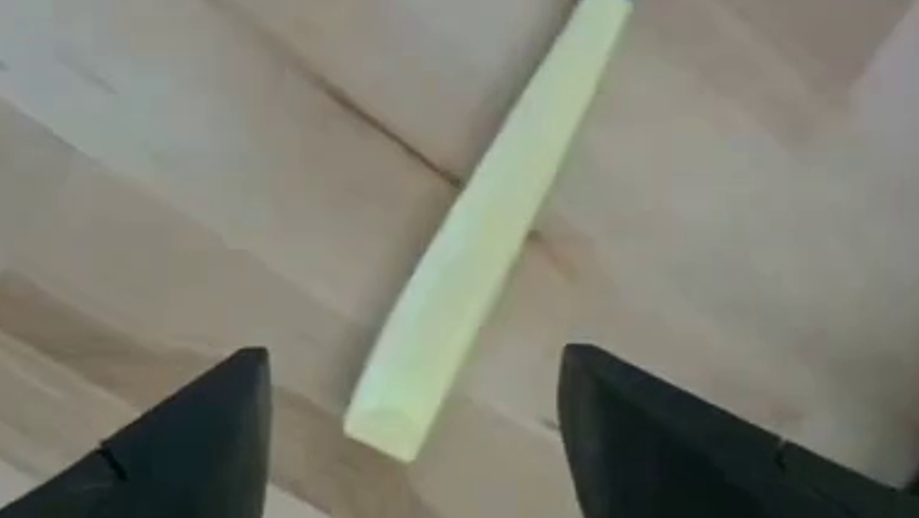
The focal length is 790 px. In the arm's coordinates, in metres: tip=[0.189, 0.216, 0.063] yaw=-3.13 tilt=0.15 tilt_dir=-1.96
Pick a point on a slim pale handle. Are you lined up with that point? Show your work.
Slim pale handle: pixel (451, 294)
Where the gripper would land: (389, 266)
Offset right in the image ~ 0.014 m
Offset up in the image ~ -0.005 m
Image right, in the arm's axes = (cos(yaw), sin(yaw)) = (cos(-3.13), sin(-3.13)) = (-1.000, -0.012)
Image up, in the arm's axes = (-sin(yaw), cos(yaw)) = (0.012, -1.000)
Move = offset right * image right + offset up * image up = 0.014 * (-1.000, -0.012) + (-0.005) * (0.012, -1.000) = (-0.014, 0.005) m
New position = tip + move = (0.189, 0.216) + (-0.014, 0.005) = (0.175, 0.221) m
Length of the move = sqrt((-0.014)**2 + 0.005**2) = 0.015 m
Lined up (within 0.02 m)? 0.015 < 0.02, so yes
